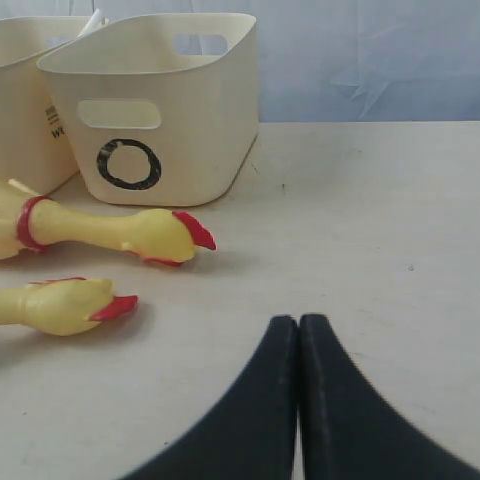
**In the photo, does the rubber chicken at column 63, row 307 appear to the left of the hand? Write 1 for yes and 0 for no.**
1

**Along the approach axis only, how far from the fingertips to the rubber chicken at column 63, row 307, in centimeters?**
20.0 cm

